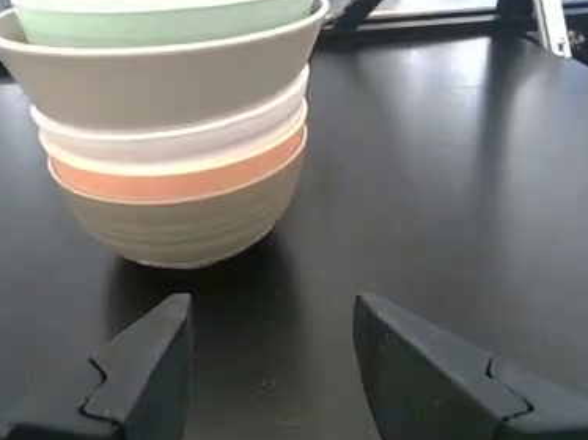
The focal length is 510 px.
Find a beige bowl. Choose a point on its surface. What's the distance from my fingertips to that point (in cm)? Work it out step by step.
Where the fingertips would meet: at (276, 320), depth ≈ 11.0 cm
Beige bowl: at (135, 90), depth ≈ 21.0 cm
Forward = object depth - fingertip depth = 21.0 - 11.0 = 10.0 cm
Right of the fingertips ≈ -4.8 cm
Down from the fingertips ≈ -7.7 cm
Straight-line distance = √(forward² + right² + down²) = √(10.0² + (-4.8)² + (-7.7)²) = 13.5 cm
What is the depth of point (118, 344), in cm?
7.9
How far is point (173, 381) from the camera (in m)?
0.08
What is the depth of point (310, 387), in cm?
24.2
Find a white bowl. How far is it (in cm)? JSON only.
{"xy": [233, 134], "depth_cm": 23.3}
